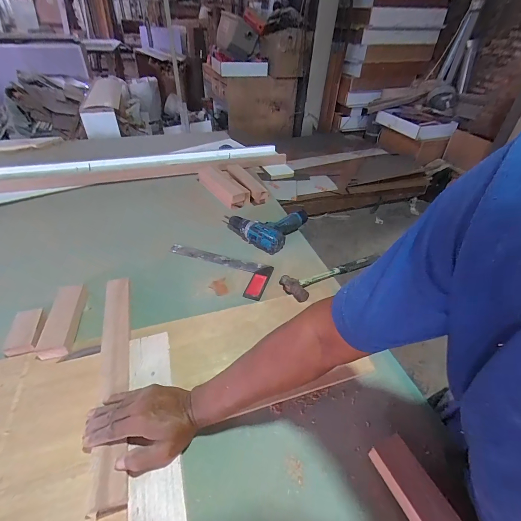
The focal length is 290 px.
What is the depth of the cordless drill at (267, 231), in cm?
91.5
